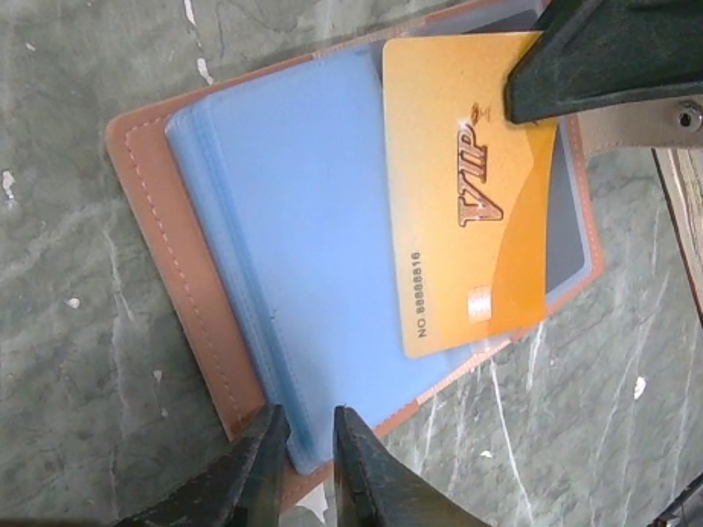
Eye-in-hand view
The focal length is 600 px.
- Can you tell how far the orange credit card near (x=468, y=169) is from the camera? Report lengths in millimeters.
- 166 mm.
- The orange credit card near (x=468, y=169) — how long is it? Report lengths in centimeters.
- 8.4 cm.
